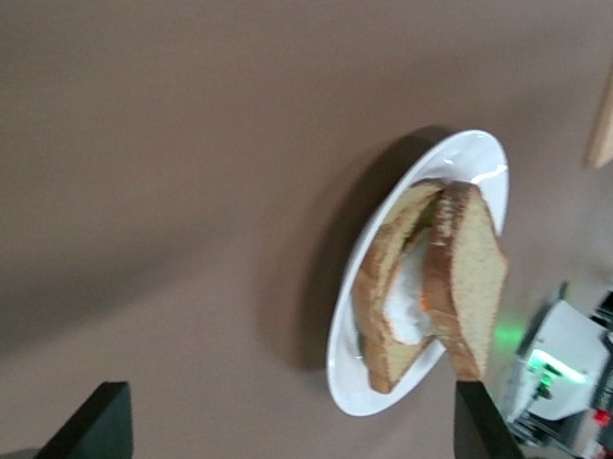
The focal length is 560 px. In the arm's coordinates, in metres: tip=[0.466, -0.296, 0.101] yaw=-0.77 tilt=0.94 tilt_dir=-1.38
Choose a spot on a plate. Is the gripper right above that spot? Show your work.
Plate: pixel (361, 377)
Spot straight below the gripper: (103, 246)
Offset right in the picture ≈ 0.139 m
Offset up in the picture ≈ -0.194 m
Picture right, in the arm's axes = (cos(yaw), sin(yaw)) = (cos(-0.77), sin(-0.77)) = (0.718, -0.696)
Picture up, in the arm's axes = (-sin(yaw), cos(yaw)) = (0.696, 0.718)
Move = offset right × picture right + offset up × picture up = 0.139 × (0.718, -0.696) + (-0.194) × (0.696, 0.718) = (-0.035, -0.236) m
New position = tip + move = (0.466, -0.296) + (-0.035, -0.236) = (0.431, -0.532) m
Distance to move = √((-0.035)² + (-0.236)²) = 0.239 m
Lined up (within 0.02 m)? 0.239 ≥ 0.02, so no
